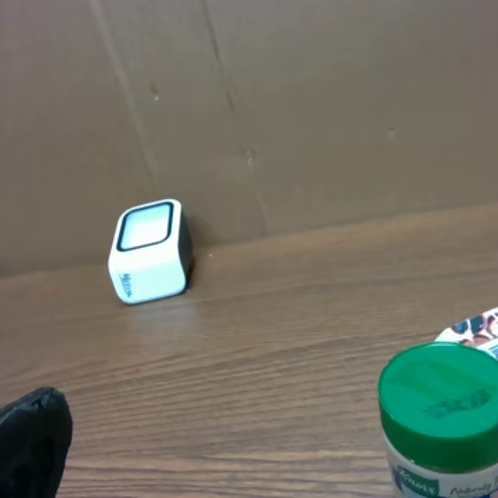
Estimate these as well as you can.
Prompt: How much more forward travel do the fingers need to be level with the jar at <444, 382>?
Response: 0.103 m

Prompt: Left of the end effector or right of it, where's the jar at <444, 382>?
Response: right

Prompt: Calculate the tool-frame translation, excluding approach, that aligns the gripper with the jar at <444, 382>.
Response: 0.077 m to the right / 0.082 m down

